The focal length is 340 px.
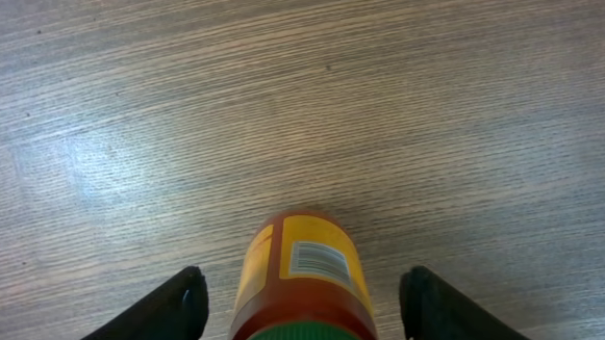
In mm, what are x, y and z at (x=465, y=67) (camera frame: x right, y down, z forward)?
(108, -68, 218)

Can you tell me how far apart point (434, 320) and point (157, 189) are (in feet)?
0.631

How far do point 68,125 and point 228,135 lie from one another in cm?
10.6

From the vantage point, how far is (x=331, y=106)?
0.721 ft

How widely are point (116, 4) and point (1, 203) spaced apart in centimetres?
15.1

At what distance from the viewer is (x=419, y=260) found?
0.727ft

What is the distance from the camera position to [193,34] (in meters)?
0.219

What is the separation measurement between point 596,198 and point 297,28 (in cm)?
22.8

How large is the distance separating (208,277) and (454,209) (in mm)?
168

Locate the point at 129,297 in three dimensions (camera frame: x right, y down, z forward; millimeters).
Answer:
(-114, 84, 224)

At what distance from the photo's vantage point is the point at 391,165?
0.220 metres

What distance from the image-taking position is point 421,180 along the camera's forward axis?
220 mm

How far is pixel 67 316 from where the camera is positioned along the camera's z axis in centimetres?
22.5

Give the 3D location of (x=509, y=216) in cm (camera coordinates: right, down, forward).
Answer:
(13.7, 3.1, 22.0)

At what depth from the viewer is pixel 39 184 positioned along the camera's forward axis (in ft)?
0.732

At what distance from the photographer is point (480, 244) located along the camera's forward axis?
22.1cm

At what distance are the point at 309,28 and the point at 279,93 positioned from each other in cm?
4.7

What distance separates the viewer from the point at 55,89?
8.72 inches
